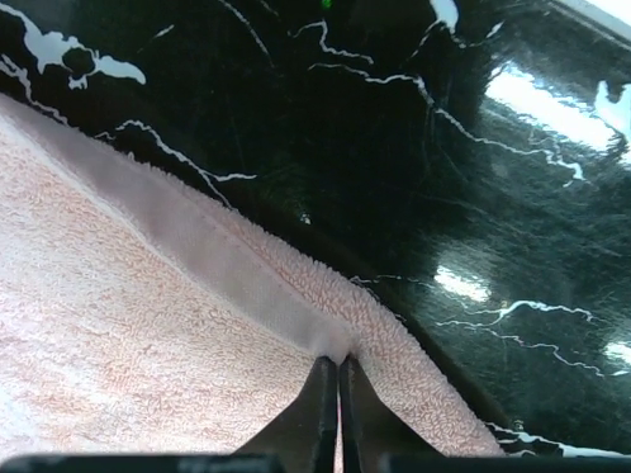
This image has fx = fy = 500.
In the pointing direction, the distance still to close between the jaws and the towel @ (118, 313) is 1.4 centimetres.
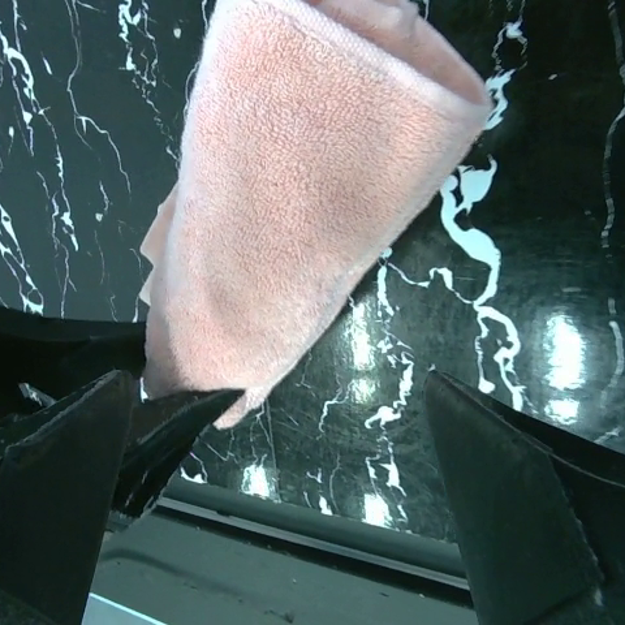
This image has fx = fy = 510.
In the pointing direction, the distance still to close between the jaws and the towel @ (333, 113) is 6.3 centimetres.
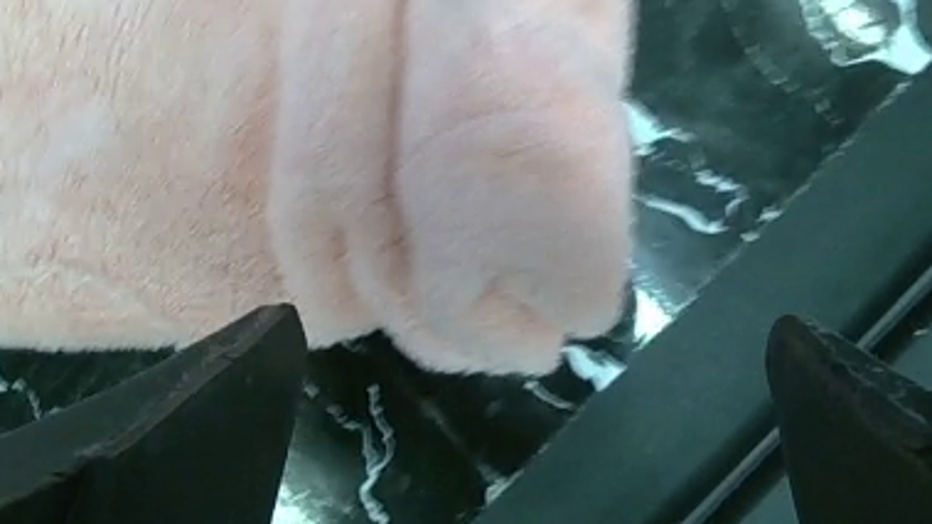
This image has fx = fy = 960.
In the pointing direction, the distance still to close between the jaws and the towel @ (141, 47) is 6.8 centimetres.
